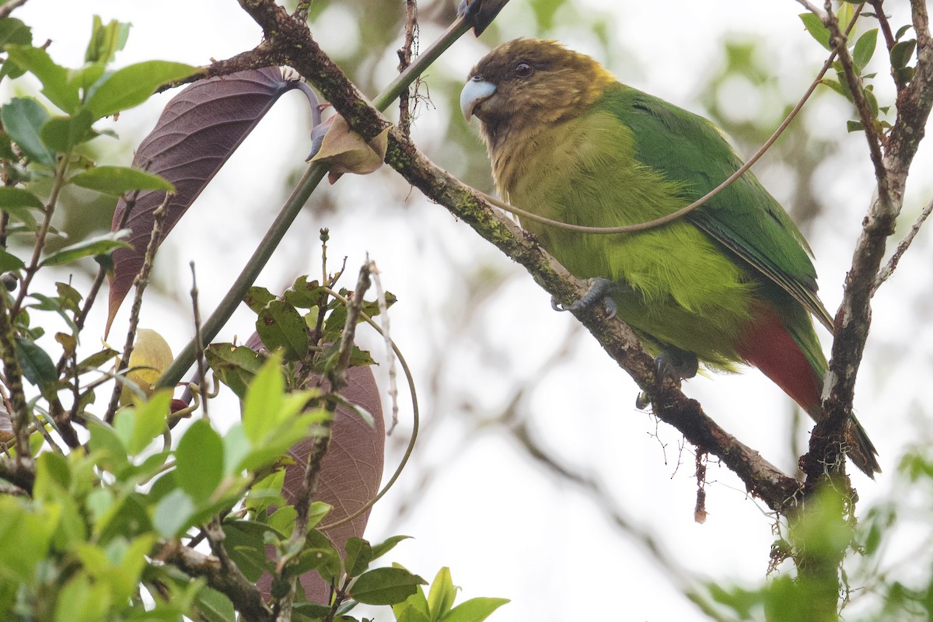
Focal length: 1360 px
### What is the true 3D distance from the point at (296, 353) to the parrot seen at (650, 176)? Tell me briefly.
Approximately 23.4cm.

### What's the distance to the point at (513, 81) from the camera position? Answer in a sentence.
I'd estimate 60.3cm.

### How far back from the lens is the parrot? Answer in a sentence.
The depth is 54.6cm.

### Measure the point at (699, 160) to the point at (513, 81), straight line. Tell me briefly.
Somewhere around 9.3cm.

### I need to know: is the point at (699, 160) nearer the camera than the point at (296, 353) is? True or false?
false

